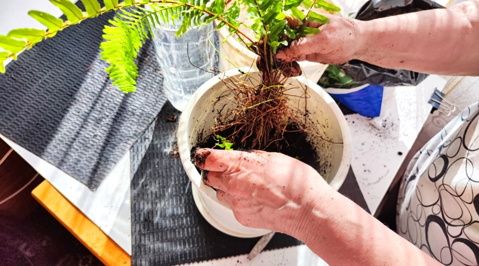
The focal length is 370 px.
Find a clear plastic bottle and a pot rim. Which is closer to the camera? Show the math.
Clear plastic bottle: at (184, 60), depth ≈ 68.0 cm
Pot rim: at (250, 69), depth ≈ 48.4 cm
Compare the depths: 48.4 < 68.0
Answer: pot rim
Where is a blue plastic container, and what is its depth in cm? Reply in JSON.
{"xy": [360, 98], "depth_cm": 65.1}
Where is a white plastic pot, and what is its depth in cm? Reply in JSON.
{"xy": [316, 117], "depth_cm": 51.3}
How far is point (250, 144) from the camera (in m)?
0.531
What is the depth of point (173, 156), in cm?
62.8
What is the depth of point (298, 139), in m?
0.549
